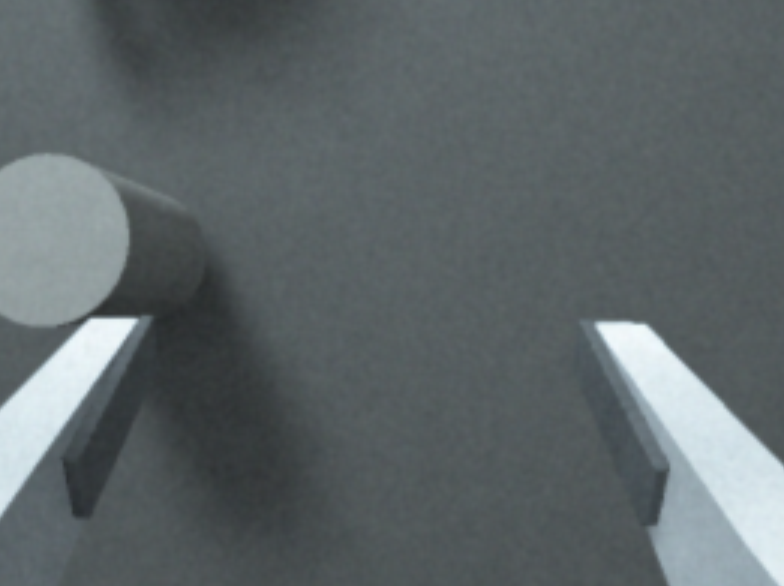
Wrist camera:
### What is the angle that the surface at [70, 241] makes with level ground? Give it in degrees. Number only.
0

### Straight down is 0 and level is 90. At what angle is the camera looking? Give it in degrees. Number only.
2

